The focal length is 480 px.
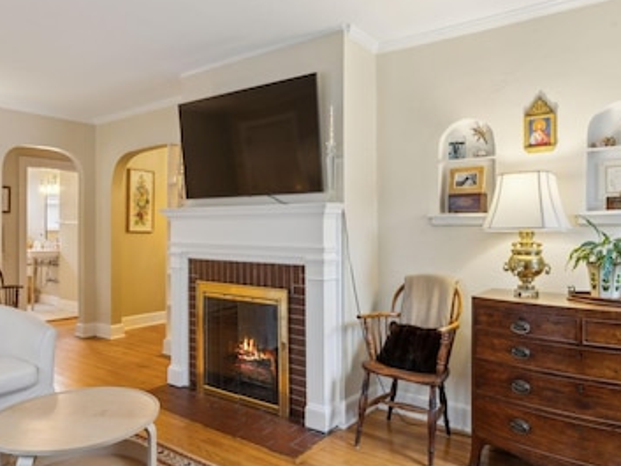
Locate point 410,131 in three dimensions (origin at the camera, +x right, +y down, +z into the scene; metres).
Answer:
(0.67, -0.69, 3.29)

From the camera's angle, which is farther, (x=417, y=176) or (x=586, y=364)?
(x=417, y=176)

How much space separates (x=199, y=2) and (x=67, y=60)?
151 centimetres

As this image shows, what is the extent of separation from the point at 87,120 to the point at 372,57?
12.2 ft

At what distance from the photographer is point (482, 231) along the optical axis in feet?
9.98

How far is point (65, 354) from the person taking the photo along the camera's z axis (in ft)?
15.6

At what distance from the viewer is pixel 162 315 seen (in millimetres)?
6315

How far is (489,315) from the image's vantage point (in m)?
2.52

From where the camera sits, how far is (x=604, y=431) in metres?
2.19

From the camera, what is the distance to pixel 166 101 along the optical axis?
15.8ft

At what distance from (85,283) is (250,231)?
3181 mm

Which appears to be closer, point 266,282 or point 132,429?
point 132,429

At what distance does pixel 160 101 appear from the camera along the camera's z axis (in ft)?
15.9

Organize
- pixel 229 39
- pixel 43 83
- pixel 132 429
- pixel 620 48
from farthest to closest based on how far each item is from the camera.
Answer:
pixel 43 83 → pixel 229 39 → pixel 620 48 → pixel 132 429

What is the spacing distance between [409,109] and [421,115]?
3.9 inches

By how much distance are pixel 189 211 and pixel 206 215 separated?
0.18m

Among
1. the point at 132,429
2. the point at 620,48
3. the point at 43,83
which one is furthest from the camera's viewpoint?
the point at 43,83

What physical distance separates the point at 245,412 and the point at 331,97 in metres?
2.19

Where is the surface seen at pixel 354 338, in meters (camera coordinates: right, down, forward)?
(0.29, 0.71, 3.26)

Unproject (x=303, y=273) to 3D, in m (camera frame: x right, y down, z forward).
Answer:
(-0.05, 0.26, 3.14)

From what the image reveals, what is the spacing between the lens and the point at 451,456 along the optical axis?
272 centimetres

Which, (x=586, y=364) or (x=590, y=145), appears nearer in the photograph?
(x=586, y=364)

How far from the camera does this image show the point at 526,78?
2.89 m
